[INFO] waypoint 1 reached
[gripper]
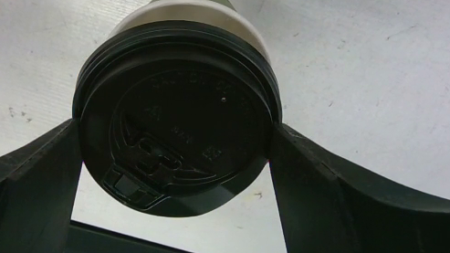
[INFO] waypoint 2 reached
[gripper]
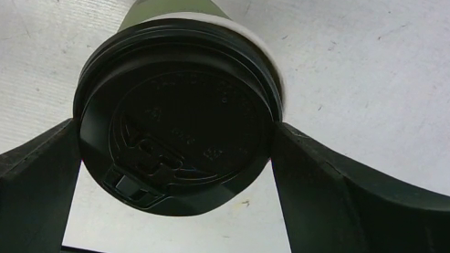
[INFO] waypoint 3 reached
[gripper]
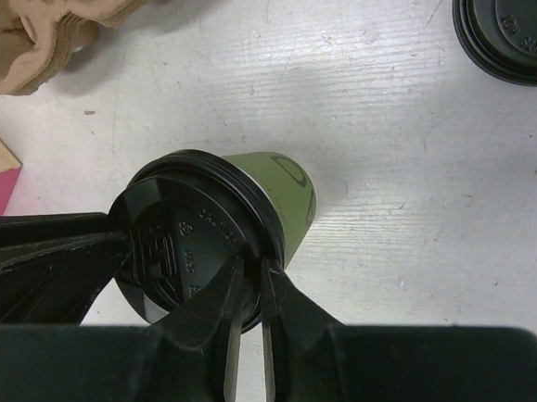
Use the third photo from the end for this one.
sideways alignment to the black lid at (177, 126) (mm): right by 1
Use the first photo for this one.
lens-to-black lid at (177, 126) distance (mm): 138
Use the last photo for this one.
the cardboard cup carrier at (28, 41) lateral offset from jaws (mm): left by 179
